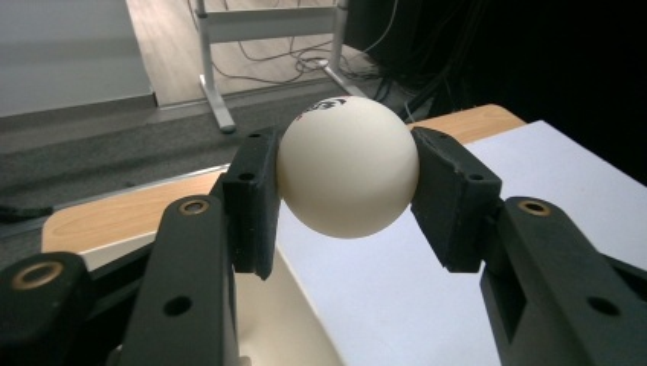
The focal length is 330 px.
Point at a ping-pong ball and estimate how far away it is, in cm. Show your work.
Pixel: (347, 157)
Opposite edges: (347, 96), (347, 237)
Apparent span = 237 - 96 = 141 px
Real span ≈ 4.4 cm
Distance = focal length × real span / apparent span = 330 × 4.4 / 141 = 10.3 cm
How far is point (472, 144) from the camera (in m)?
0.554
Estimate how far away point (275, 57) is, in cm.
227.2
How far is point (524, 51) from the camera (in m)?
1.373
